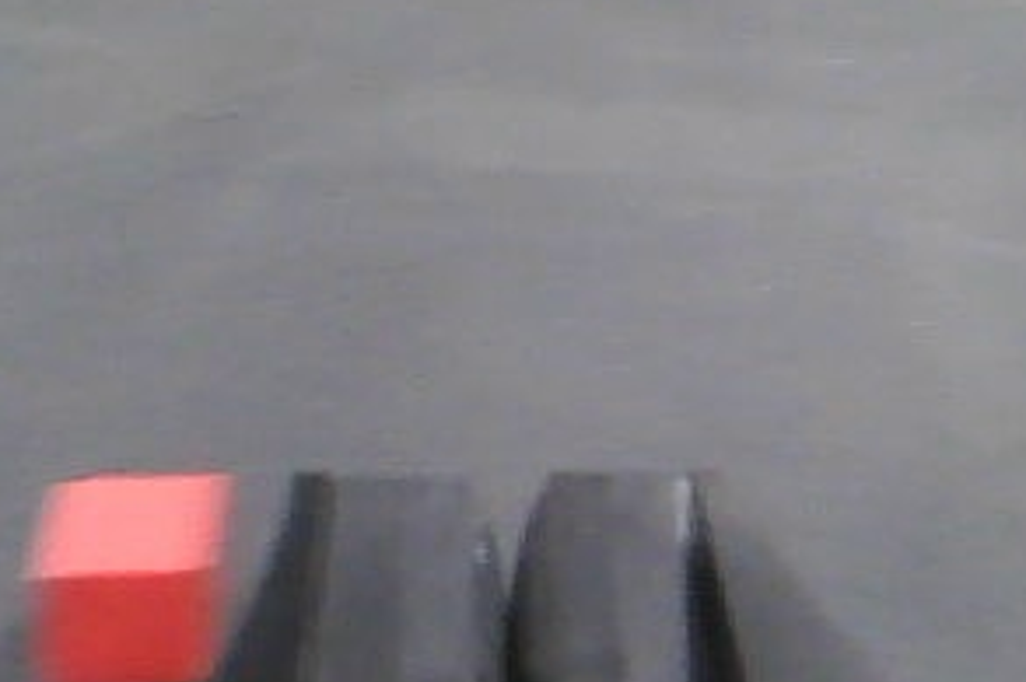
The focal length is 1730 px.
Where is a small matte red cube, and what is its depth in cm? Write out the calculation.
Position in the image: (127, 547)
Edges: (29, 580), (218, 580)
Apparent span = 218 - 29 = 189 px
Physical span ≈ 4.3 cm
Distance = focal length · physical span / apparent span = 1730 · 4.3 / 189 = 39.4 cm
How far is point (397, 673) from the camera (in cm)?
9.4
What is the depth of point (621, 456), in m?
0.50
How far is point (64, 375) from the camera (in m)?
0.53
